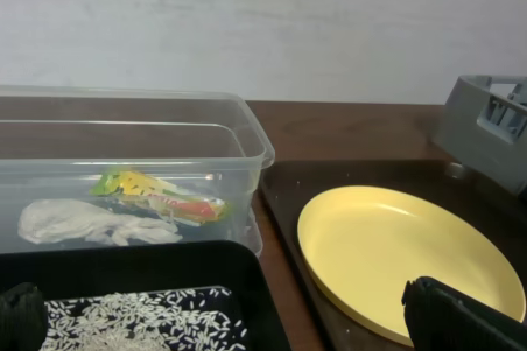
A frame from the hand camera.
Input: Tell me the distance from the camera to the round yellow-green plate at column 380, row 239.
Output: 0.36 m
Input: Looking at the image, is the round yellow-green plate at column 380, row 239 situated on the gripper's left or right?
Output: right
